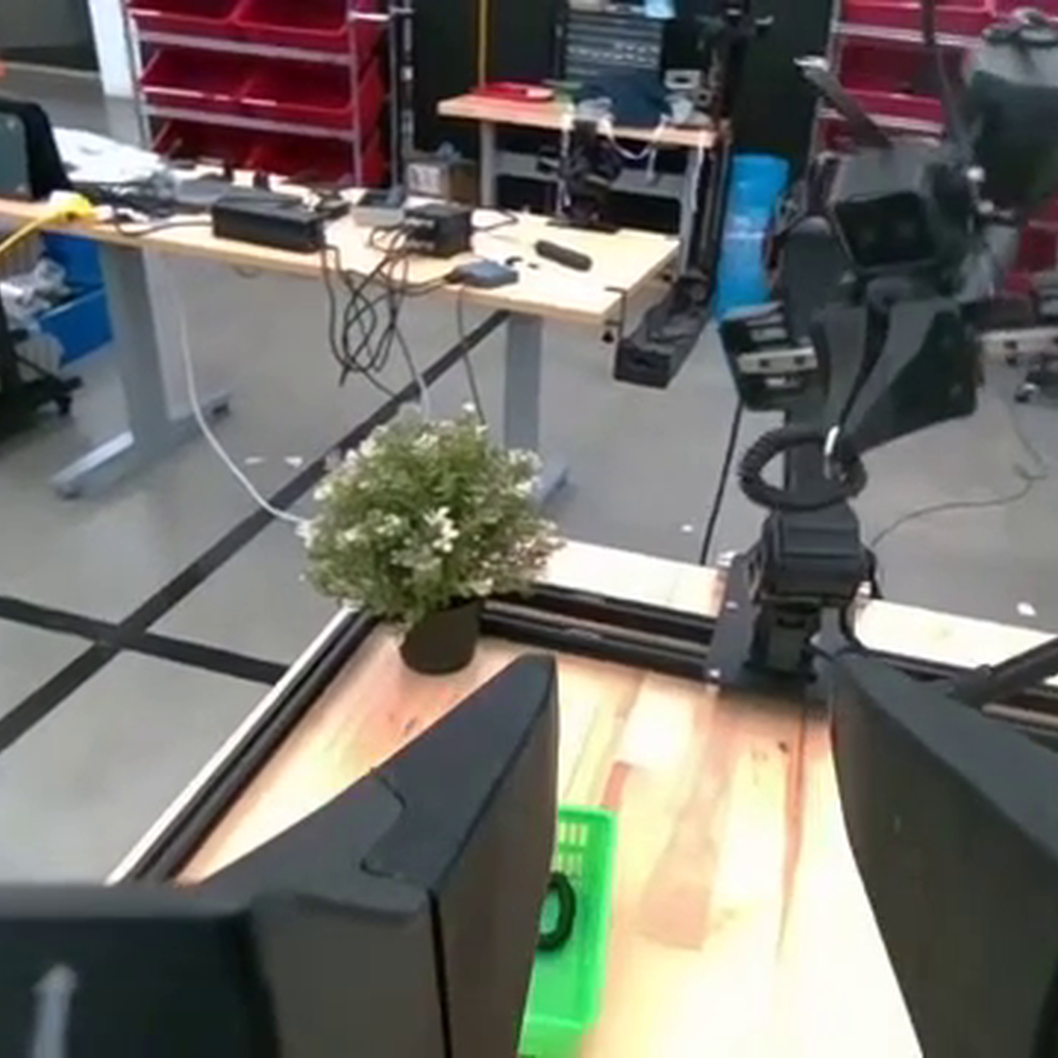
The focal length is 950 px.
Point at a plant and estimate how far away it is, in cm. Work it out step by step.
Location: (433, 539)
Opposite edges: (310, 550), (534, 481)
Span in the image = sqrt((534 - 310)**2 + (550 - 481)**2) = 234 px
True span ~ 18.2 cm
Depth = focal length * true span / span in the image = 950 * 18.2 / 234 = 73.9 cm
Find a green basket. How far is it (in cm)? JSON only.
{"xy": [568, 971], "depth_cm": 58.6}
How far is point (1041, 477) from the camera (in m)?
3.419
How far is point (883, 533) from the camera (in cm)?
296.7
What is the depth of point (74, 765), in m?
1.814
